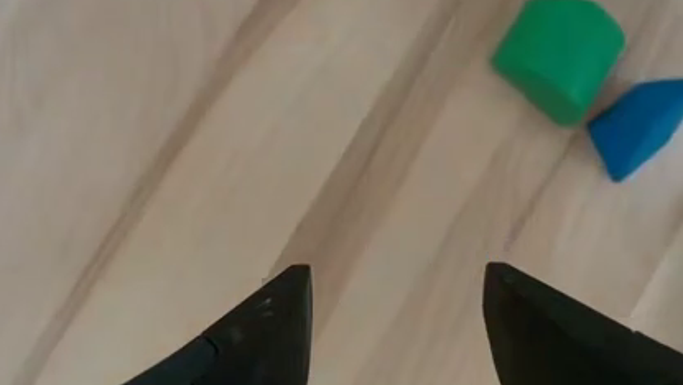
1. Compared to pixel (242,356), how much farther from the lens is the green block at (558,53)? A rough figure will do.
10 centimeters.
2. Who is nearer to the camera, the blue wedge at (645,125) or pixel (227,382)?
Pixel (227,382).
3. What's the camera's distance to pixel (448,336)? A rough figure will do.
19 centimeters.
